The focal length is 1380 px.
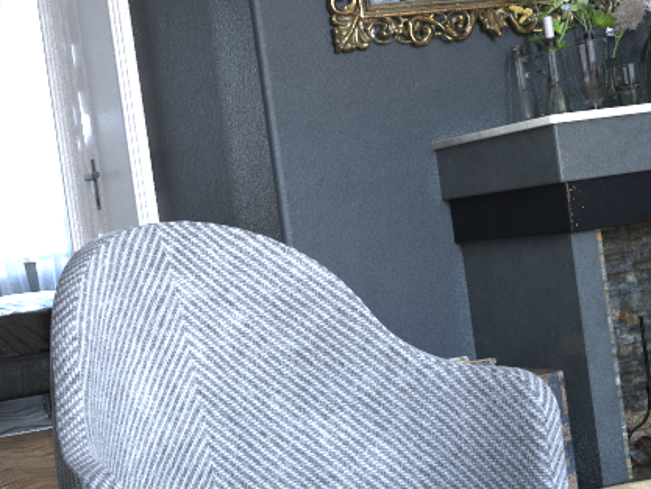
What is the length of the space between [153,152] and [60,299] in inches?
131

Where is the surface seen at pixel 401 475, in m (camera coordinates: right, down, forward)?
(0.10, 0.29, 1.76)

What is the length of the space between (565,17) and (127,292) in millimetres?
2943

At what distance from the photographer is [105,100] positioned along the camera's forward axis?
541 cm

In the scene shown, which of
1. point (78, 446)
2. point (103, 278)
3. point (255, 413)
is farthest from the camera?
point (255, 413)

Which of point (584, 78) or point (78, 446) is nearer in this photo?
point (78, 446)

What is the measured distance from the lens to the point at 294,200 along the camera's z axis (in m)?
3.93

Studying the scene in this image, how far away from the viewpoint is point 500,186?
12.6 ft

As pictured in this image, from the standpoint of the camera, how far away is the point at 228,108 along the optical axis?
4.17 meters

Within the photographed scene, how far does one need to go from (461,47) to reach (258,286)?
2545mm

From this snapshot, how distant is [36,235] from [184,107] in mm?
5065

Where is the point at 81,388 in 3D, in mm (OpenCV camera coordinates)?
(-264, 156, 1484)

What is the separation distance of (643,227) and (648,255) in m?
0.09

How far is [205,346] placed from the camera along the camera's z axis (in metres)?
1.72

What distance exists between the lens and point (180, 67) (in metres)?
4.50

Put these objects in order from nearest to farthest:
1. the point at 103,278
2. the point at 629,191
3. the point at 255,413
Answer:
the point at 103,278 < the point at 255,413 < the point at 629,191

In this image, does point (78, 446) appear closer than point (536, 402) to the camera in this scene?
Yes

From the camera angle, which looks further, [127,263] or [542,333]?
[542,333]

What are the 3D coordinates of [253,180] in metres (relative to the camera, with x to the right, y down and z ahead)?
(-0.21, -0.19, 4.07)

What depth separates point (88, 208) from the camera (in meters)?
5.75

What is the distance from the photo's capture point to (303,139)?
3.95 meters

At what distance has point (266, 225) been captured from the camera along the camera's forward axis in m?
4.03

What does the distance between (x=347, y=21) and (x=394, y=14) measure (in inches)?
5.8
